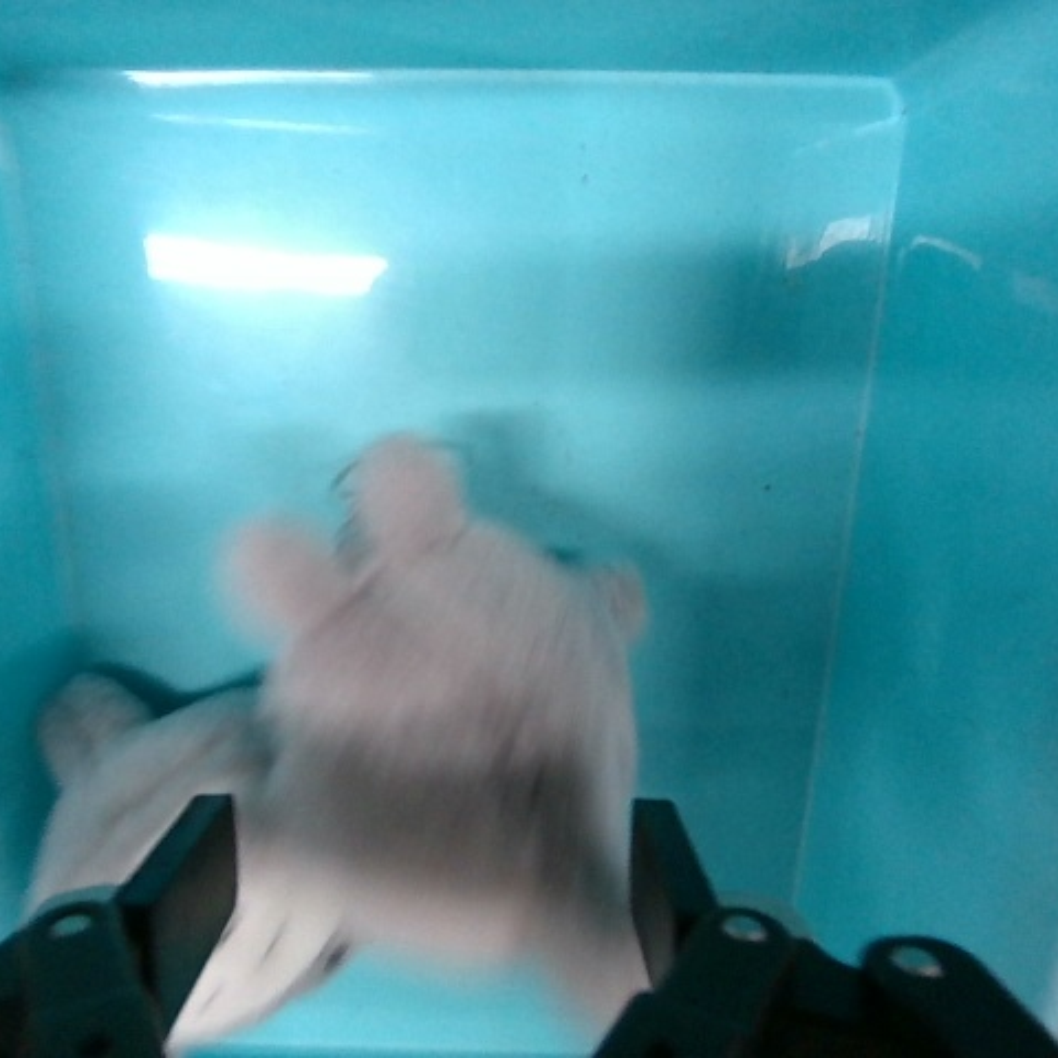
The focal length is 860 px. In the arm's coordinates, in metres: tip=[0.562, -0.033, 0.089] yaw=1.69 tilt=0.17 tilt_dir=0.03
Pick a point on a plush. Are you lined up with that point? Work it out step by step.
Plush: pixel (426, 761)
Spot straight below the gripper: (431, 861)
Offset right in the image ≈ -0.001 m
Offset up in the image ≈ 0.020 m
Image right, in the arm's axes = (cos(yaw), sin(yaw)) = (cos(1.69), sin(1.69)) = (-0.119, 0.993)
Image up, in the arm's axes = (-sin(yaw), cos(yaw)) = (-0.993, -0.119)
Move = offset right * image right + offset up * image up = -0.001 * (-0.119, 0.993) + 0.020 * (-0.993, -0.119) = (-0.020, -0.003) m
New position = tip + move = (0.562, -0.033) + (-0.020, -0.003) = (0.542, -0.036) m
Distance to move = sqrt((-0.020)^2 + (-0.003)^2) = 0.02022 m
Lined up (within 0.02 m)? 0.02022 >= 0.02, so no
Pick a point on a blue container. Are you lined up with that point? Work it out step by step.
Blue container: pixel (783, 303)
Spot straight below the gripper: (431, 861)
Offset right in the image ≈ 0.087 m
Offset up in the image ≈ 0.103 m
Image right, in the arm's axes = (cos(yaw), sin(yaw)) = (cos(1.69), sin(1.69)) = (-0.119, 0.993)
Image up, in the arm's axes = (-sin(yaw), cos(yaw)) = (-0.993, -0.119)
Move = offset right * image right + offset up * image up = 0.087 * (-0.119, 0.993) + 0.103 * (-0.993, -0.119) = (-0.113, 0.074) m
New position = tip + move = (0.562, -0.033) + (-0.113, 0.074) = (0.449, 0.041) m
Distance to move = sqrt((-0.113)^2 + 0.074^2) = 0.135 m
Lined up (within 0.02 m)? 0.135 >= 0.02, so no
